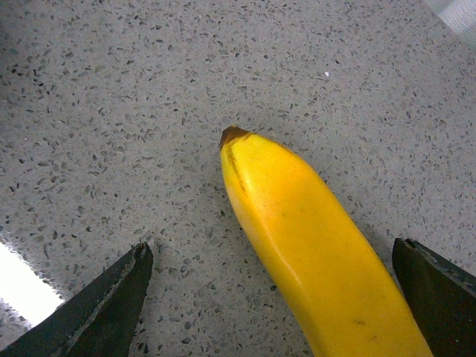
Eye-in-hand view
> Is the banana leftwards compared to the claw? Return a boolean.
false
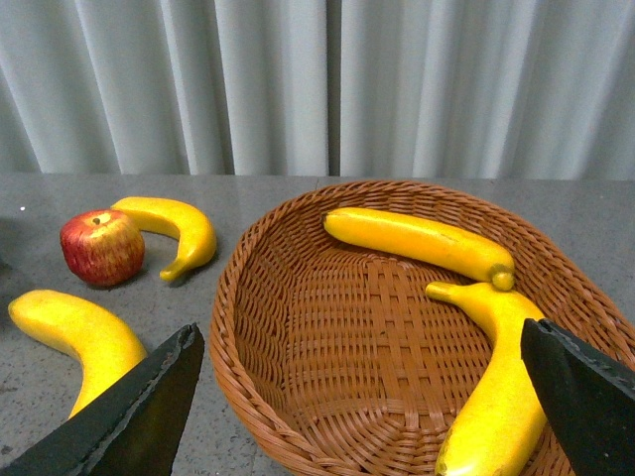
> Is the loose apple at [100, 247] leftwards compared to the claw? Return a boolean.
true
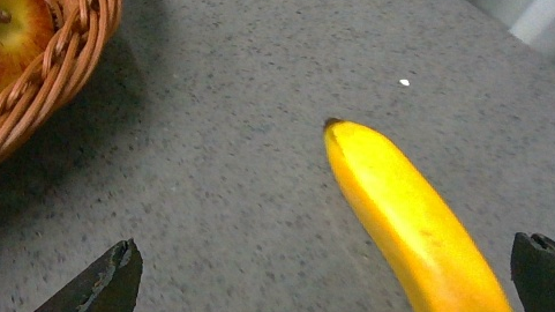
> Is the banana at [426, 254] leftwards compared to the claw? Return a boolean.
false
